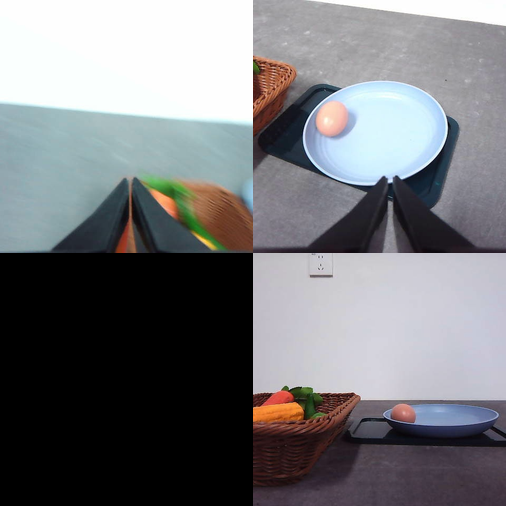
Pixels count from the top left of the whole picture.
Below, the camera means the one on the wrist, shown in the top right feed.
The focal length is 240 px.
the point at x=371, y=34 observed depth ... 59 centimetres
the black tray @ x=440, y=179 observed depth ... 30 centimetres
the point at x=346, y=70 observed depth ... 48 centimetres
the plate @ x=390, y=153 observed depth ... 33 centimetres
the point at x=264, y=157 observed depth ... 34 centimetres
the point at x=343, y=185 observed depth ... 30 centimetres
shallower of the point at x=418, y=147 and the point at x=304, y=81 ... The point at x=418, y=147
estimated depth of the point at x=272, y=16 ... 68 centimetres
